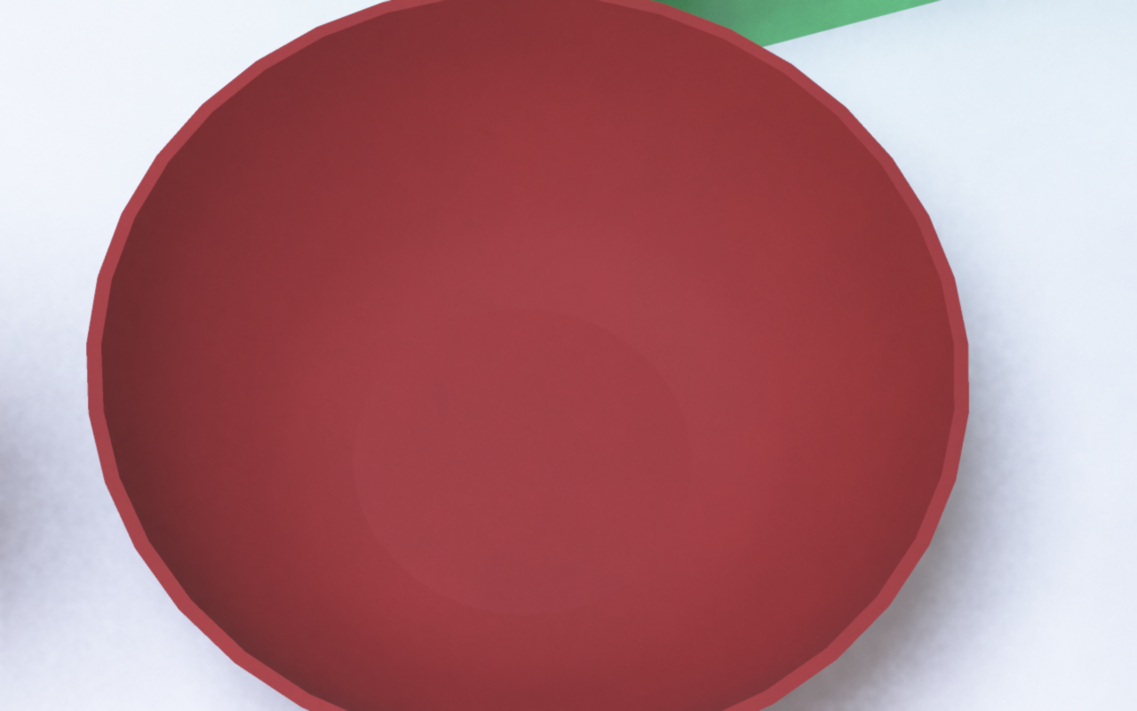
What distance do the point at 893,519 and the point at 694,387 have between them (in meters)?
0.070

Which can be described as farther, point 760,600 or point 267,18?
point 267,18

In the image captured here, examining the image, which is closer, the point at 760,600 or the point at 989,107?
the point at 760,600

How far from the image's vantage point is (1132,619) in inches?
22.93

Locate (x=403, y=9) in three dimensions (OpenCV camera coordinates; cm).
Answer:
(-3.5, -7.4, 58.0)

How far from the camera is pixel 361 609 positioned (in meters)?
0.566

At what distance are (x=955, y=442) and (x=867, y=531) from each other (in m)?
0.028

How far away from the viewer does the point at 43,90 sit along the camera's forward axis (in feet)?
2.076

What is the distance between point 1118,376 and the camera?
2.002 feet

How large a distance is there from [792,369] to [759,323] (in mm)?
14

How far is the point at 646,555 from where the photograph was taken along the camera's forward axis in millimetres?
580

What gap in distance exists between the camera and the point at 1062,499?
0.595m

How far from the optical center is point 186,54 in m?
0.639

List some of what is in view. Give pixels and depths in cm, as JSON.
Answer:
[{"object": "bowl", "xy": [528, 364], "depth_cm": 60.0}]

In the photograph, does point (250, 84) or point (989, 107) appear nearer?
point (250, 84)

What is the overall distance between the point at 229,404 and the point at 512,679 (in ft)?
0.279

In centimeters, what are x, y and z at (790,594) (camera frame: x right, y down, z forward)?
(4.6, 4.9, 55.7)

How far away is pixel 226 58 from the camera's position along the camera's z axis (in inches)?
25.17
